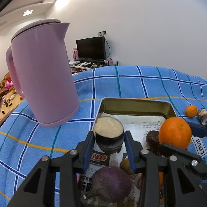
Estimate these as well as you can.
**Which lies at a shorter distance from the camera: the purple round fruit seen at column 111, row 184 or the blue checked tablecloth seen at column 128, row 82?
1. the purple round fruit
2. the blue checked tablecloth**
1. the purple round fruit

**What's the 3D distance pixel column 112, row 99 to the metal tray seen at column 137, row 105?
1. 11.5cm
2. 24.0cm
3. 5.5cm**
3. 5.5cm

**Depth estimate for the tall pink kettle seen at column 43, row 80, please.
1. 15.1cm
2. 25.0cm**
1. 15.1cm

**Say whether pixel column 163, row 65 sits closer to the lens than the metal tray seen at column 137, row 105 does.
1. No
2. Yes**
1. No

